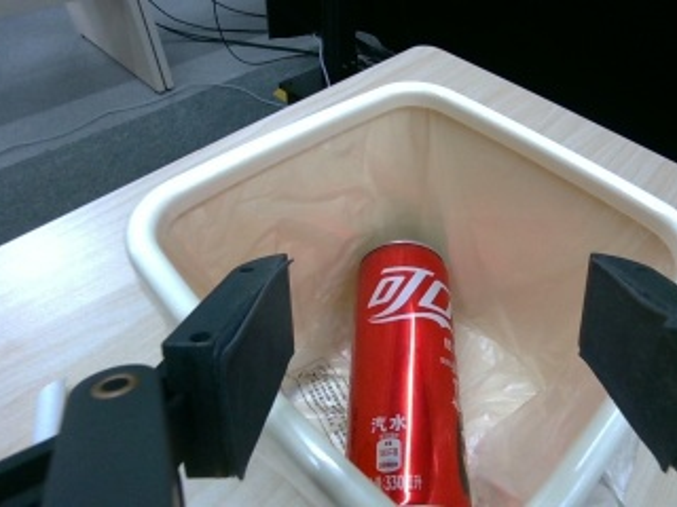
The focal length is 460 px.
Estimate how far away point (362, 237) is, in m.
0.263
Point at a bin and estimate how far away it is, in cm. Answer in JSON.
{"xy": [403, 165], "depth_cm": 24.9}
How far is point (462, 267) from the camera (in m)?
0.276
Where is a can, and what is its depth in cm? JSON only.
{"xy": [405, 421], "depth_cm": 19.7}
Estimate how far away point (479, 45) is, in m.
1.152
